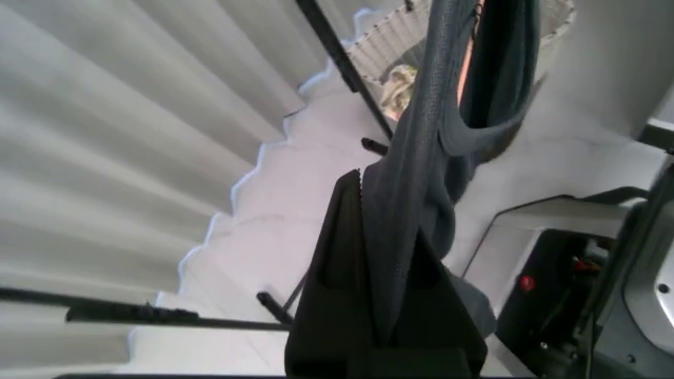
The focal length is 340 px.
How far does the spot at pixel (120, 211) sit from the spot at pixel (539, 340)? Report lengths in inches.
51.7 in
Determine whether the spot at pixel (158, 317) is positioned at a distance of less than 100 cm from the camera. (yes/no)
yes
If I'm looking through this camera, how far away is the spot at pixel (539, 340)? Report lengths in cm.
75.3 cm
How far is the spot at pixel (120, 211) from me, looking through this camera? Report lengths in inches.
47.2 in
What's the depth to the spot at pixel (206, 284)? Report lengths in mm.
1431 mm
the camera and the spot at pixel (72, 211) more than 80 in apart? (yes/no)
no
